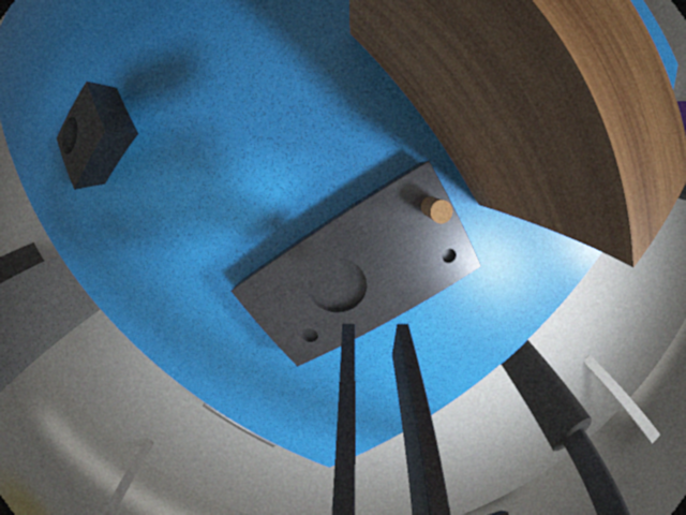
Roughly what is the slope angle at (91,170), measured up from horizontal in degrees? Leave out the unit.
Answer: 90
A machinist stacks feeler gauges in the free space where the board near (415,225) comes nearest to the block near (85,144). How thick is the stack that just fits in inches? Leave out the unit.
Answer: 6
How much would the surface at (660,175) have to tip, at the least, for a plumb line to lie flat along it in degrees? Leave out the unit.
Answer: 90
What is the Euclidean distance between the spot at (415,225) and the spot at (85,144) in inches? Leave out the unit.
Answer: 10
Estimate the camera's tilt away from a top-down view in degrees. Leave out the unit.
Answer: 19
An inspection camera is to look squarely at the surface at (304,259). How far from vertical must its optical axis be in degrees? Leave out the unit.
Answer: 0
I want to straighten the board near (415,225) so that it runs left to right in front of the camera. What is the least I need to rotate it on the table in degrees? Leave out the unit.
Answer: 34
